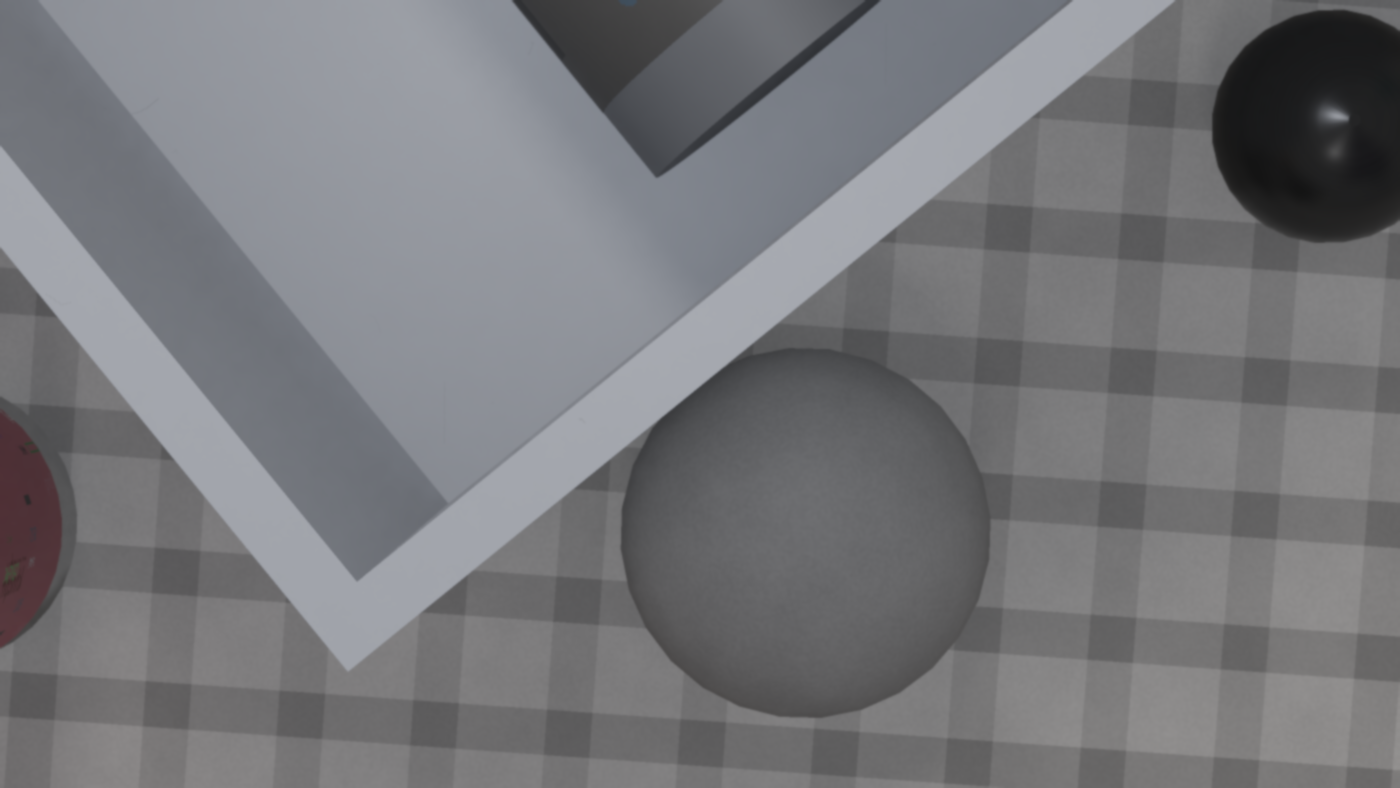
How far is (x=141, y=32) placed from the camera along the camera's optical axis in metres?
0.592

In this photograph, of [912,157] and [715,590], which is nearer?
[912,157]

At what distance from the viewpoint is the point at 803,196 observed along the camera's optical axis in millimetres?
594

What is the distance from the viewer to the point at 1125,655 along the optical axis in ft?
1.968

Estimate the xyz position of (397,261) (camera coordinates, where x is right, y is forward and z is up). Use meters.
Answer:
(-0.057, 0.594, 0.025)

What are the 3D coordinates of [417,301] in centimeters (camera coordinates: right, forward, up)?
(-5.4, 59.4, 1.8)

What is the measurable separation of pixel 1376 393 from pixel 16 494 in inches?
10.02

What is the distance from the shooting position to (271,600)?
23.57 inches

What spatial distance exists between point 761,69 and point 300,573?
0.146 metres

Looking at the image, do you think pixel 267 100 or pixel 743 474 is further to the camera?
pixel 267 100

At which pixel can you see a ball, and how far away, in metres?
(1314, 126), 0.555 metres

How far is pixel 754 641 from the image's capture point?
539 millimetres

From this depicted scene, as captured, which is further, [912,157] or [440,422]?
[440,422]

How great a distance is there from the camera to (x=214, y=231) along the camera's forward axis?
57.6 centimetres

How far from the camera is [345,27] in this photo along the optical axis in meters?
0.592

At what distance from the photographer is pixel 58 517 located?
1.903 feet

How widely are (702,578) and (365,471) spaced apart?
62 millimetres

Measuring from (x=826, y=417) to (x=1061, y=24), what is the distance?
128mm
